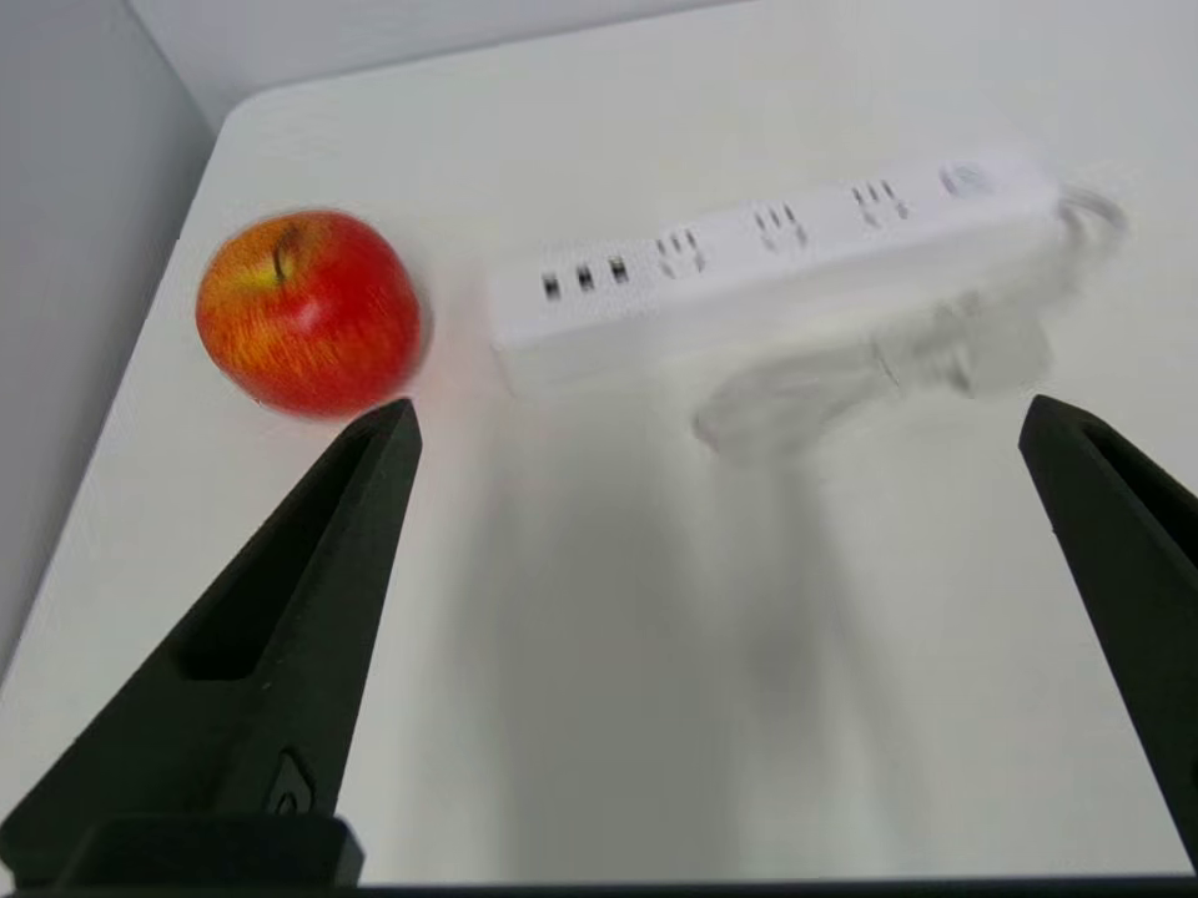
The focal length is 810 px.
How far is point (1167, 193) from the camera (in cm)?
35.3
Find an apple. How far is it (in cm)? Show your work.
Position in the image: (306, 316)
Opposite edges: (211, 359), (406, 275)
Apparent size = √((406 − 211)² + (359 − 275)²) = 212 px
Physical size ≈ 7.7 cm
Distance from the camera = focal length × physical size ÷ apparent size = 810 × 7.7 ÷ 212 = 29.4 cm
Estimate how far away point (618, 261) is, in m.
0.33
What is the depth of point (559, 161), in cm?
42.3
